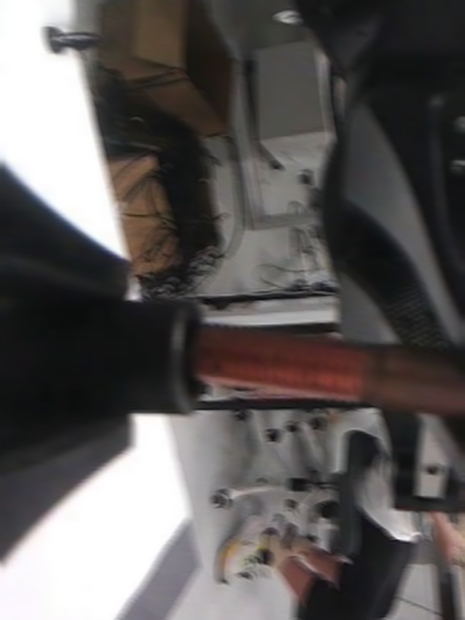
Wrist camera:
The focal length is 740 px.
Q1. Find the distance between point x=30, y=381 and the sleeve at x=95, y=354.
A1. Approx. 0.01 m.

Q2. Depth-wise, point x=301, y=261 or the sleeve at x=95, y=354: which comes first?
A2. The sleeve at x=95, y=354.

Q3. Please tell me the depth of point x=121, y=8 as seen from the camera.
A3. Approx. 2.23 m.

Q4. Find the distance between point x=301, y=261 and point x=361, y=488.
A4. Approx. 1.36 m.

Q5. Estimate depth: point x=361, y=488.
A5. Approx. 2.65 m.

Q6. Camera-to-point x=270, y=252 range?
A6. Approx. 3.37 m.

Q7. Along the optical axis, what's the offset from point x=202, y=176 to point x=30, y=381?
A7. Approx. -2.20 m.

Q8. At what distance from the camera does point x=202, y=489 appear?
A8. Approx. 2.62 m.

